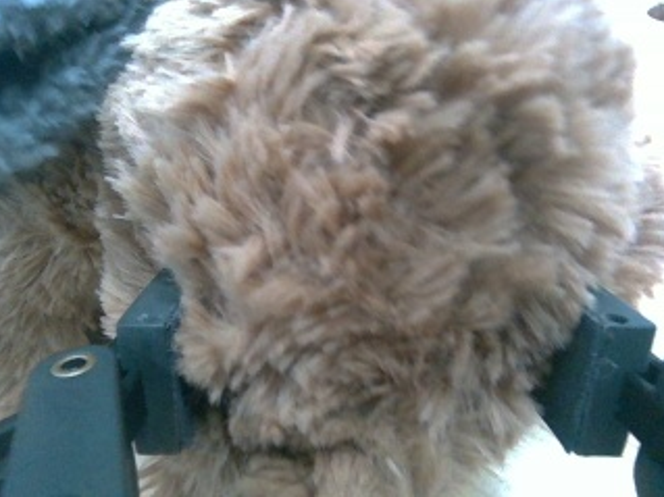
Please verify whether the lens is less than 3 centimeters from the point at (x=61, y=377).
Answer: no
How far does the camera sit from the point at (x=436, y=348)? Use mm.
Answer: That's 73 millimeters.
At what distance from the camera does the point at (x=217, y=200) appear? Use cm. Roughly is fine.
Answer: Depth: 7 centimeters.
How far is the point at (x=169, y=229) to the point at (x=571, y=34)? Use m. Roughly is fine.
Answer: Just about 0.07 meters.
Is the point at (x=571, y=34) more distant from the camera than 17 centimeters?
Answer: no
